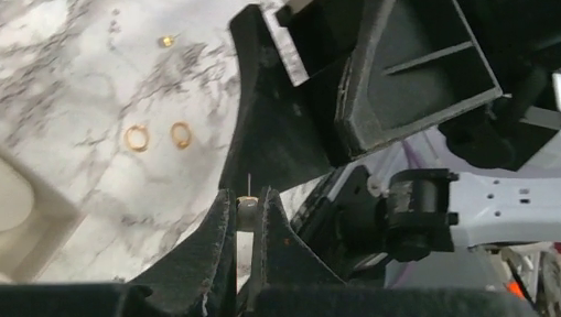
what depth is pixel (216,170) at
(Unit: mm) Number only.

466

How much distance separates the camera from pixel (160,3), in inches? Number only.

18.0

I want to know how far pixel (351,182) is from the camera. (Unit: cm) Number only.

61.4

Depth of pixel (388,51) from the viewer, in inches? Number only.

7.0

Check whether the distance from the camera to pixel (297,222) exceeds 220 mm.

Yes.

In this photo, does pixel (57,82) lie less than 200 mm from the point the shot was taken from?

No.

